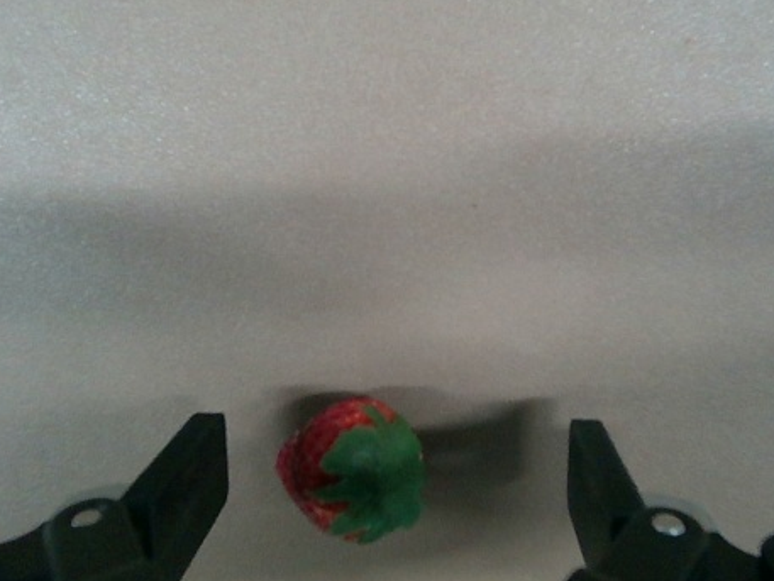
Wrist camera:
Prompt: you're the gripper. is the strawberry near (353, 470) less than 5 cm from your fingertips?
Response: Yes.

